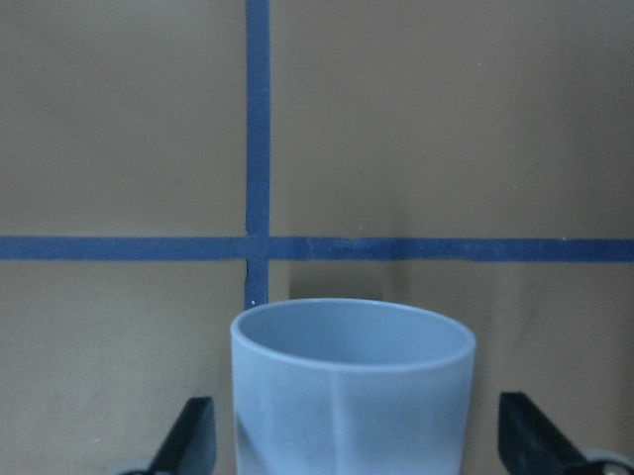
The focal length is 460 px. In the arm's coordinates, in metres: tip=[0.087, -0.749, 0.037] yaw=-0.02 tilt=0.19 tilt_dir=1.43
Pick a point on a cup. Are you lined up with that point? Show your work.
Cup: at (353, 386)
Spot straight below the gripper: (353, 404)
Gap right in the picture ≈ -0.003 m
Gap up in the picture ≈ 0.016 m
Picture right, in the arm's axes = (cos(yaw), sin(yaw)) = (cos(-0.02), sin(-0.02)) = (1.000, -0.020)
Picture up, in the arm's axes = (-sin(yaw), cos(yaw)) = (0.020, 1.000)
Move = gap right * picture right + gap up * picture up = -0.003 * (1.000, -0.020) + 0.016 * (0.020, 1.000) = (-0.003, 0.016) m
Goal = tip + move = (0.087, -0.749) + (-0.003, 0.016) = (0.084, -0.733) m
Length of the move = sqrt((-0.003)^2 + 0.016^2) = 0.016 m
Lined up (within 0.02 m)? 0.016 < 0.02, so yes
